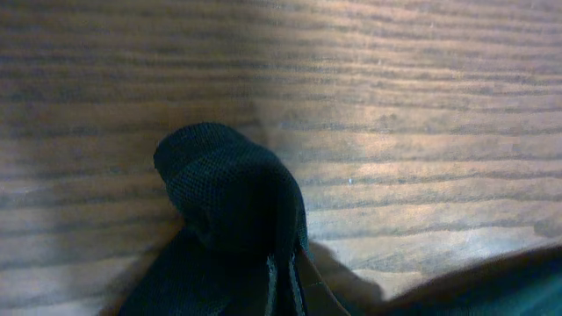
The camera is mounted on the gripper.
Input: What's the range from the camera to point (354, 197)? Answer in centimeters.
Output: 12.2 centimetres
Input: What's the range from the camera to the black fabric at (237, 193)? Answer in centimeters.
Output: 9.2 centimetres
Input: What's the range from the camera to point (478, 22)? Answer in centimeters.
Output: 13.1 centimetres
Input: What's the range from the camera to point (32, 32)? Answer in centimeters.
Output: 8.1 centimetres
Input: What's the range from the camera to point (234, 108)? Answer in centimeters.
Output: 10.2 centimetres
Input: What's the range from the camera to point (147, 80)? Answer in centimeters.
Output: 9.2 centimetres
Input: Depth to point (199, 116), please. Answer in centimeters.
Output: 9.9 centimetres
